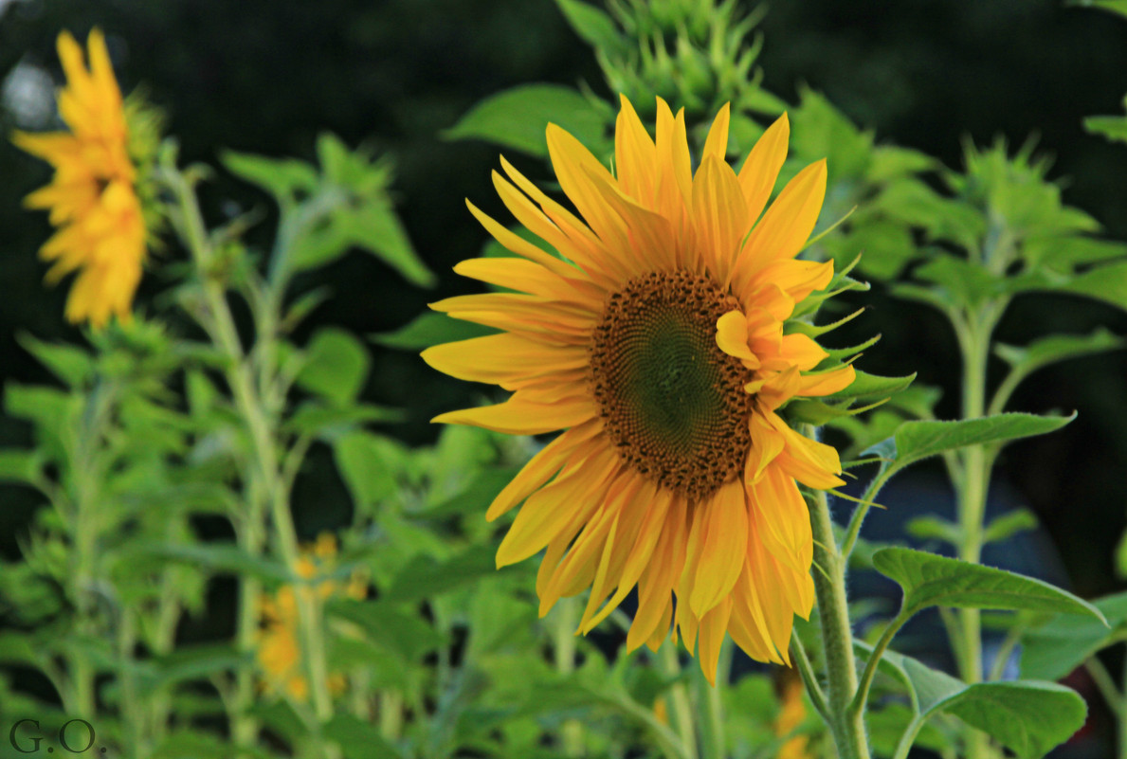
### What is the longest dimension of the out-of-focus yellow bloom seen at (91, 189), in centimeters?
18.4 centimetres

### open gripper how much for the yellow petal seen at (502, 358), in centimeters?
1.7 centimetres

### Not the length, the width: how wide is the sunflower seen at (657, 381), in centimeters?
19.6 centimetres

